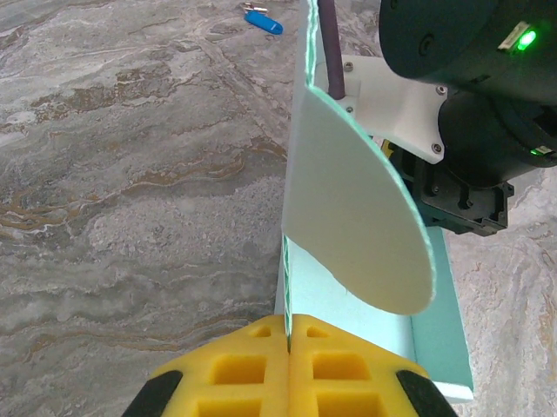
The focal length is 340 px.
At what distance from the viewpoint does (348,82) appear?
6.76 inches

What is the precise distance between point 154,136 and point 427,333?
0.24 meters

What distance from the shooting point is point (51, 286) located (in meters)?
0.19

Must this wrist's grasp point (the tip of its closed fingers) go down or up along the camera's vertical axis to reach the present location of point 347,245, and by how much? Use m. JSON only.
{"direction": "up", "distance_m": 0.027}

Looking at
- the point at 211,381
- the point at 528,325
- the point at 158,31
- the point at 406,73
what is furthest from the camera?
the point at 158,31

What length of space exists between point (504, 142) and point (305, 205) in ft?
0.43

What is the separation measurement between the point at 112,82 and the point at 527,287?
396mm

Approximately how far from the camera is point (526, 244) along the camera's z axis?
321 millimetres

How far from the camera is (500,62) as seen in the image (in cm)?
9.5

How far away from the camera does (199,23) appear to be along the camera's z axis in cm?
37.4

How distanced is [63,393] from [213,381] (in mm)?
147

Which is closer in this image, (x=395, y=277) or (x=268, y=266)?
(x=395, y=277)

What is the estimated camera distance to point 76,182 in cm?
22.8

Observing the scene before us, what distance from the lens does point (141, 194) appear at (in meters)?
0.24

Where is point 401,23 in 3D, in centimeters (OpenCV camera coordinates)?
(3.9, -6.1, 11.1)

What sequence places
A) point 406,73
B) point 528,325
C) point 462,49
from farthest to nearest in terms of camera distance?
point 528,325 > point 406,73 > point 462,49

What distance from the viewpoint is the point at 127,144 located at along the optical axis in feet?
0.84

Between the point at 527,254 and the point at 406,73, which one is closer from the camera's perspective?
the point at 406,73

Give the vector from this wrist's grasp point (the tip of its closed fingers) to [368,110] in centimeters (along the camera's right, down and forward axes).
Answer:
(4.1, -8.4, 7.6)

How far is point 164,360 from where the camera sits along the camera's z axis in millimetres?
185

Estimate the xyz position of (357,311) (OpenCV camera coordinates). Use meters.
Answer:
(0.047, 0.065, 0.217)

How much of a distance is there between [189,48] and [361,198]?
0.34 m

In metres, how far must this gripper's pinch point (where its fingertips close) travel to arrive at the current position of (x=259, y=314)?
0.13

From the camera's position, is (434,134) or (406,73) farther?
(434,134)

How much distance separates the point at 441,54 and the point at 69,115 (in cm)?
26.4

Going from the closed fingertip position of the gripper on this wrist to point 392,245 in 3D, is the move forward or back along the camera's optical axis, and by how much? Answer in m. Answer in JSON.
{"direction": "back", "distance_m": 0.022}

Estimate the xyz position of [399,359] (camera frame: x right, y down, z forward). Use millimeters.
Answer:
(23, 30, 67)
